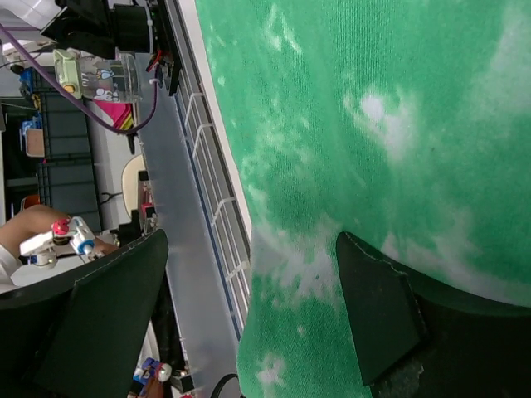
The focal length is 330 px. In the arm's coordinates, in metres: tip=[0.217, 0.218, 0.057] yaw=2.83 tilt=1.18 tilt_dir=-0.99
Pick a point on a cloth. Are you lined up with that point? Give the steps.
Cloth: at (377, 116)
Where the gripper would land, going straight down: (296, 231)
Error right in the image ≈ 0.033 m
Error up in the image ≈ 0.056 m
Image right, in the arm's axes = (cos(yaw), sin(yaw)) = (cos(2.83), sin(2.83)) = (-0.952, 0.307)
Image up, in the arm's axes = (-sin(yaw), cos(yaw)) = (-0.307, -0.952)
Move = error right × image right + error up × image up = 0.033 × (-0.952, 0.307) + 0.056 × (-0.307, -0.952) = (-0.049, -0.043) m
Goal = tip + move = (0.217, 0.218) + (-0.049, -0.043) = (0.168, 0.175) m
Distance to move = √((-0.049)² + (-0.043)²) = 0.065 m
Lined up (within 0.02 m)? 0.065 ≥ 0.02, so no
